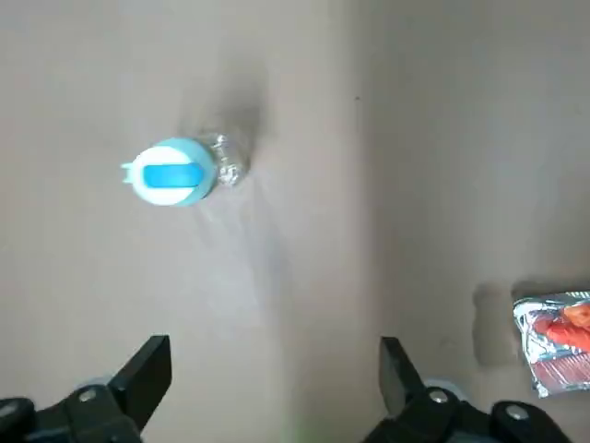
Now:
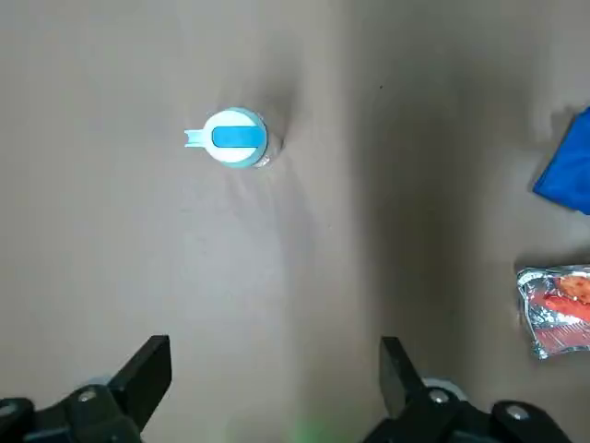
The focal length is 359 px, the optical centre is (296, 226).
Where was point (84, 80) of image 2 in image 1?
[29, 99]
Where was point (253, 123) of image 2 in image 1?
[190, 159]
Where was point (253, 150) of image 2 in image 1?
[192, 190]
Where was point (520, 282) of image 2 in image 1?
[516, 314]
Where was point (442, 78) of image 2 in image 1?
[426, 86]
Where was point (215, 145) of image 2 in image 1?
[146, 184]
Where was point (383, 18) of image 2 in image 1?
[356, 19]
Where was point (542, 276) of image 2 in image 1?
[541, 307]
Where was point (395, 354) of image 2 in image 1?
on the gripper
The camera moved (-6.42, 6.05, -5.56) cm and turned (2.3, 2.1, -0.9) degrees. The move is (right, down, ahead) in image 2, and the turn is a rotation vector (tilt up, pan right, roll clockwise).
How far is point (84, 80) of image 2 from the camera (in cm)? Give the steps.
Match in image 1: (29, 99)
Lens distortion: small
With the camera's turn undone = (29, 99) rotated by (-2.3, -2.1, 0.9) degrees = (14, 107)
Disparity in x = 14 - 84 = -70 px
Pixels from centre = 14 - 296 = -282 px
Depth = (focal length * move right - pixels from centre * move ahead) / disparity = (359 * (-6.42) - (-282) * (-5.56)) / (-70) = (-2304.78 - 1567.92) / (-70) = -3872.7 / (-70) = 55.3 cm
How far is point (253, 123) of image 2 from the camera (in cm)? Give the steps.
Match in image 1: (190, 159)
Lens distortion: small
With the camera's turn undone = (190, 159) rotated by (-2.3, -2.1, 0.9) degrees = (177, 171)
Disparity in x = 177 - 253 = -76 px
Pixels from centre = 177 - 296 = -119 px
Depth = (focal length * move right - pixels from centre * move ahead) / disparity = (359 * (-6.42) - (-119) * (-5.56)) / (-76) = (-2304.78 - 661.64) / (-76) = -2966.42 / (-76) = 39.0 cm
